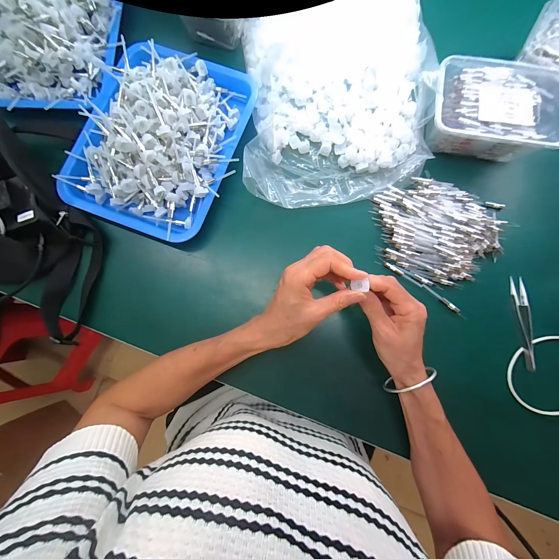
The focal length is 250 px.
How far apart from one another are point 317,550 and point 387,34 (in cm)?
65.8

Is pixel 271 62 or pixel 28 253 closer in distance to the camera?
pixel 28 253

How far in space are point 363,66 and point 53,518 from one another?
638mm

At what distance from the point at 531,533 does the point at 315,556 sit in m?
1.554

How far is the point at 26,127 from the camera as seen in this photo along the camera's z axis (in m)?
0.378

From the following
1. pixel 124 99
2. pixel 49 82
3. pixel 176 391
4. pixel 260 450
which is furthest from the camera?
pixel 49 82

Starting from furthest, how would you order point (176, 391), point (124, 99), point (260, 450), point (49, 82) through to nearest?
point (49, 82) > point (124, 99) > point (176, 391) > point (260, 450)

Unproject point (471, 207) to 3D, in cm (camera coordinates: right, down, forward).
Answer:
(27.9, -10.4, 35.7)

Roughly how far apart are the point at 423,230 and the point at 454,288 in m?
0.095

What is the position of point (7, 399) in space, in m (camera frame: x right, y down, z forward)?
(-0.791, 0.349, 0.717)

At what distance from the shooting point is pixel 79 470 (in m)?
0.204

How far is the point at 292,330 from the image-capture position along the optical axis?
26.1 centimetres

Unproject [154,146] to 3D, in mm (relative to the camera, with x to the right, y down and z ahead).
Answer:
(-170, -182, 337)

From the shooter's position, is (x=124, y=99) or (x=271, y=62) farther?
(x=271, y=62)

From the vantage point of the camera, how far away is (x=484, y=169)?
1.294 feet

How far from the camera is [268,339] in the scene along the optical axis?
0.270 m

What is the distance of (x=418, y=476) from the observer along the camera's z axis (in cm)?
29.8

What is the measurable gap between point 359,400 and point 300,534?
18.9cm

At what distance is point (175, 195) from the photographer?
1.153ft

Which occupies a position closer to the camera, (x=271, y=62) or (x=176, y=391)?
(x=176, y=391)

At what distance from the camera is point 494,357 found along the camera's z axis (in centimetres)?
34.6

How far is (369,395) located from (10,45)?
29.08 inches

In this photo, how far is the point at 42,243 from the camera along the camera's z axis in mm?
353
